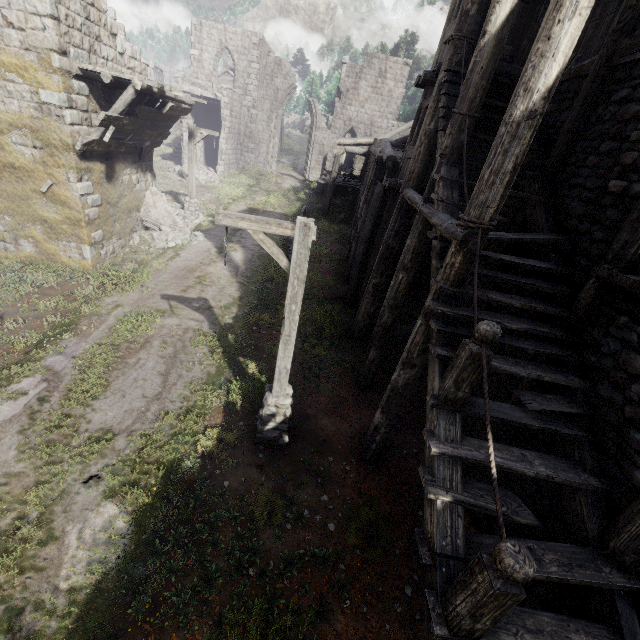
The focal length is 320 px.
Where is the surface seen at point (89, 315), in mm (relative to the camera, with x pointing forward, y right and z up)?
(9633, -6939, 135)

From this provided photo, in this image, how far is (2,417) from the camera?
249 inches

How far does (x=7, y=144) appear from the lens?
9898 millimetres

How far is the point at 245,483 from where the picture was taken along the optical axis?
20.4 feet

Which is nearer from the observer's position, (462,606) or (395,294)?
(462,606)

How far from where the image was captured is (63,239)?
1137 centimetres

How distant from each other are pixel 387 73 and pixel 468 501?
34.8 meters

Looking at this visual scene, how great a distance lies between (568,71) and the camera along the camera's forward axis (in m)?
6.43

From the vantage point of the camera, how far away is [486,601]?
109 inches

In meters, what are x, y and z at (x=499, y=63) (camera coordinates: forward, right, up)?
(7.23, 4.06, 5.80)

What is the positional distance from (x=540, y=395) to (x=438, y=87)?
7207mm

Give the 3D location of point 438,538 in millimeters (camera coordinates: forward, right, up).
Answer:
(3607, 1336, -2463)

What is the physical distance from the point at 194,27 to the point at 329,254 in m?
25.8

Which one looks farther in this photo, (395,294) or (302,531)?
(395,294)

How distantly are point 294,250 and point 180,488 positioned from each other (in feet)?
15.8

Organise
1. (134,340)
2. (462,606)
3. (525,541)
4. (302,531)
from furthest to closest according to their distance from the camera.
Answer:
1. (134,340)
2. (302,531)
3. (525,541)
4. (462,606)

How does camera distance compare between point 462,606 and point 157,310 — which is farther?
point 157,310

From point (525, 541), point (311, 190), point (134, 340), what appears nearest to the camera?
point (525, 541)

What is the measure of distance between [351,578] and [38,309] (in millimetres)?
10821

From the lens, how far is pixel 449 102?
6.98 meters

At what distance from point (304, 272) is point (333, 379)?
472cm

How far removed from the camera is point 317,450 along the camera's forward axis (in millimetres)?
7074

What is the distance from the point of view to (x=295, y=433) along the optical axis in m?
7.43
